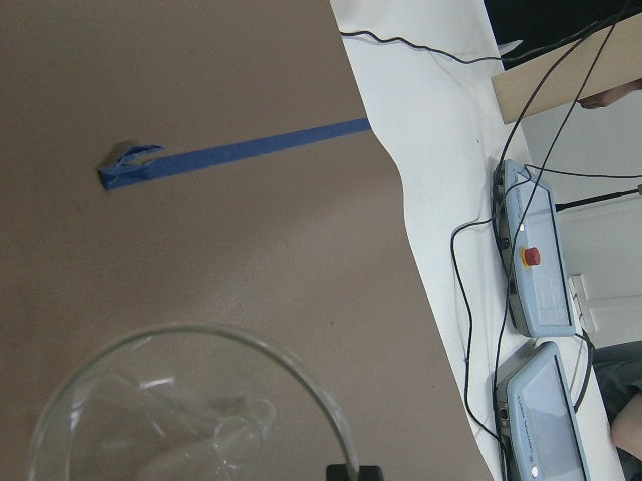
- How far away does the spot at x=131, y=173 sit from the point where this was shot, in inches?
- about 8.7 in
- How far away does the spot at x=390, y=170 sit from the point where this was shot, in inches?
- about 15.1 in
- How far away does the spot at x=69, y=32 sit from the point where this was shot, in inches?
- about 8.3 in
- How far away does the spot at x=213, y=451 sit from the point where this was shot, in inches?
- about 8.8 in
